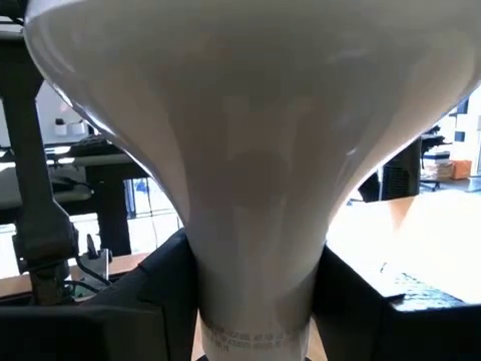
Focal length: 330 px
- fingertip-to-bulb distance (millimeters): 65
